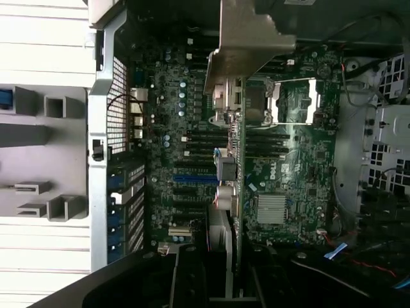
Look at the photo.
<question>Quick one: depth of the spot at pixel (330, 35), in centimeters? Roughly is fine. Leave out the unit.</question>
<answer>34</answer>
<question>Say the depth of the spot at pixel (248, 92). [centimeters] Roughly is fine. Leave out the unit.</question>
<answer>37</answer>
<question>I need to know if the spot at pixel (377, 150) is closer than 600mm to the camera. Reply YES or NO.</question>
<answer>YES.</answer>
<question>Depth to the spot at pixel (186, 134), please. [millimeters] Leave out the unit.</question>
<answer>365</answer>
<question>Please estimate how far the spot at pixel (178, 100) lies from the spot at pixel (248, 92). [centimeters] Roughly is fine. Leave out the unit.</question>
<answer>10</answer>
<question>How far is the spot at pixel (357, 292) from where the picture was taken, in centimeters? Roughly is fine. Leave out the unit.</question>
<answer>8</answer>
